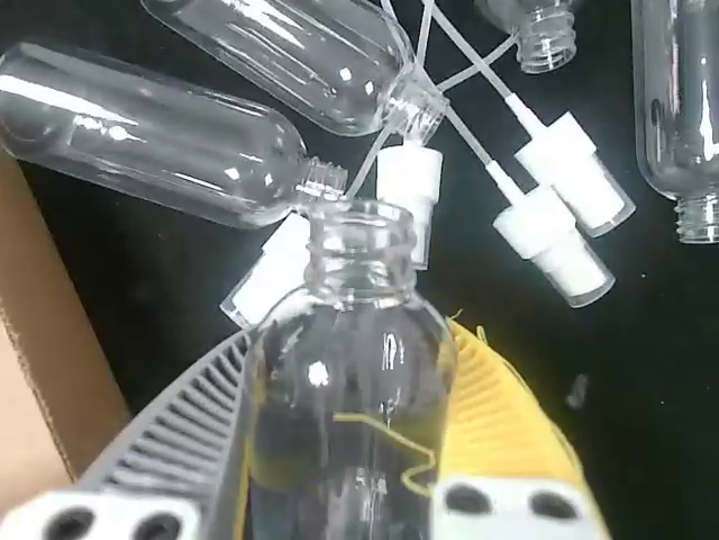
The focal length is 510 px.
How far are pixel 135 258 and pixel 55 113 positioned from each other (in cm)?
5.9

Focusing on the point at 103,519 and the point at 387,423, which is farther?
the point at 387,423

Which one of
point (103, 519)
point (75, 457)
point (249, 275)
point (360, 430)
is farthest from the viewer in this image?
point (249, 275)

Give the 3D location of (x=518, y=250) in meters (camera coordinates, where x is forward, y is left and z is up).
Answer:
(0.190, -0.064, 0.005)

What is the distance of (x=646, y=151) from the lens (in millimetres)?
183

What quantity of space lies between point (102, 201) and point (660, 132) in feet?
0.690

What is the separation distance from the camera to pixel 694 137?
17.2cm

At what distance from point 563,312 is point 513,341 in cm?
2.2

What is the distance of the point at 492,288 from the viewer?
7.67 inches

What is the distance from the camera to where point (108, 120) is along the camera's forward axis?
0.175 m

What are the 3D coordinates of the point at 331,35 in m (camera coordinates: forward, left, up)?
(0.176, 0.005, 0.078)

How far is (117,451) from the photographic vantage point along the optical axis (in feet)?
0.272

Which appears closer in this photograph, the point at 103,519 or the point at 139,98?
the point at 103,519

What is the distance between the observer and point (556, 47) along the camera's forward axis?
18.6 cm

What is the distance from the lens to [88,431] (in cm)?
16.3

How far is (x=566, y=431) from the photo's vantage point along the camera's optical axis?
186 millimetres

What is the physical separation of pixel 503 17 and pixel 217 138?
11.3 centimetres
